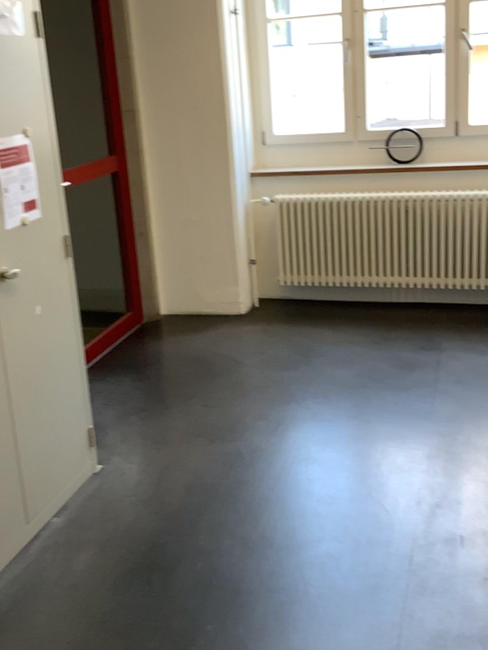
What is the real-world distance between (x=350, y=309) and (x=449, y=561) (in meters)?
2.51

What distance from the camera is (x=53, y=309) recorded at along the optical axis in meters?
2.97

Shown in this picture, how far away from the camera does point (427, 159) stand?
15.7 feet

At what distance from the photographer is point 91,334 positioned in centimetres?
465

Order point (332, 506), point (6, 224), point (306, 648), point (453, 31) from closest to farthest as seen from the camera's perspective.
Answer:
point (306, 648) < point (6, 224) < point (332, 506) < point (453, 31)

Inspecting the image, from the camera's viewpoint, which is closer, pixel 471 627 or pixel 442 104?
pixel 471 627

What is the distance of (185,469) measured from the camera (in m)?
3.17

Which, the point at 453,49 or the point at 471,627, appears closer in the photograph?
the point at 471,627

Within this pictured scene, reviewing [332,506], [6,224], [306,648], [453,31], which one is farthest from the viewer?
[453,31]

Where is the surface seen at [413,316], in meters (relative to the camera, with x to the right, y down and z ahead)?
(1.01, -0.05, 4.72)

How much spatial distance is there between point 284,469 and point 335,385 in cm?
82

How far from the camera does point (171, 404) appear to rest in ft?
12.3

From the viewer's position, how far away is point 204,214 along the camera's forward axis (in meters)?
4.85

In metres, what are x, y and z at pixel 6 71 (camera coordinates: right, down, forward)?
(-0.79, -0.84, 2.53)

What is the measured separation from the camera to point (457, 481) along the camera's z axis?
9.75ft

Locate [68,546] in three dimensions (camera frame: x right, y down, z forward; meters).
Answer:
(-0.60, 0.75, 2.73)

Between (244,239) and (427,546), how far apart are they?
2.74 m

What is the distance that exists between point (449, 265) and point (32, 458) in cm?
292

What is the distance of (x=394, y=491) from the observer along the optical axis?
2.93m

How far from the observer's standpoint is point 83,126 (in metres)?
4.88

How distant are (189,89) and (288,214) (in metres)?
0.99

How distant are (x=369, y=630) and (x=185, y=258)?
305 cm
